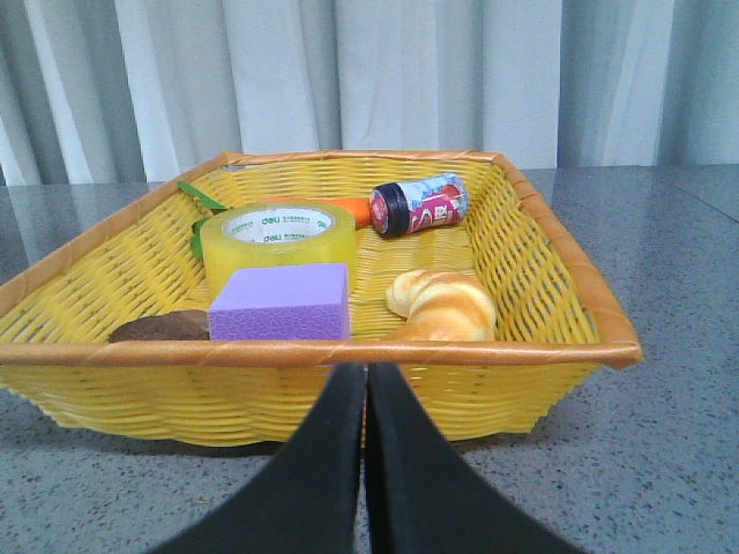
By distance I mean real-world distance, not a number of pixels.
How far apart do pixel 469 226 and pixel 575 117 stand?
0.323 meters

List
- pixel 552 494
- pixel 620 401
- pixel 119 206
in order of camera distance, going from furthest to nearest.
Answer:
pixel 119 206, pixel 620 401, pixel 552 494

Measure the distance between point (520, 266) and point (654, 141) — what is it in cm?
49.0

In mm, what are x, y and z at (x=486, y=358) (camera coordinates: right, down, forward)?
(44, 34, 207)

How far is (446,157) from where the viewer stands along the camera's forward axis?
0.559m

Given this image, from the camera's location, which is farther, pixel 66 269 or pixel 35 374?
pixel 66 269

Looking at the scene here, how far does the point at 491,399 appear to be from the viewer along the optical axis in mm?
235

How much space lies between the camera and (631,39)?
0.662 meters

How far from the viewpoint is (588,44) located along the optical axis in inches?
27.39

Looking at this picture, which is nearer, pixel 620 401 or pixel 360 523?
pixel 360 523

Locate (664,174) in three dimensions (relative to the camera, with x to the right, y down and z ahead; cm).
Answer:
(35.7, -10.6, 68.5)

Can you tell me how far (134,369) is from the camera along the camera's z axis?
21.8 centimetres

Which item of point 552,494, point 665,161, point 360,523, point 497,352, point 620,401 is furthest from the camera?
point 665,161

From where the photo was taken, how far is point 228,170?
1.815 feet

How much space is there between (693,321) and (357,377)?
344 millimetres

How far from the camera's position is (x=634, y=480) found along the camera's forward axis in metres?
0.249

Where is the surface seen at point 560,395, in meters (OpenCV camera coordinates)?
(0.080, 0.054, 0.235)

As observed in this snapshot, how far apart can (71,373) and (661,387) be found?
288mm

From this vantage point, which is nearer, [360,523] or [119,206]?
[360,523]

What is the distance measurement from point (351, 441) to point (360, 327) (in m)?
0.286

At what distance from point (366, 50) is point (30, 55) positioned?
1.349ft

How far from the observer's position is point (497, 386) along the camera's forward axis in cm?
22.6

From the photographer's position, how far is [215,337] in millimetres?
253
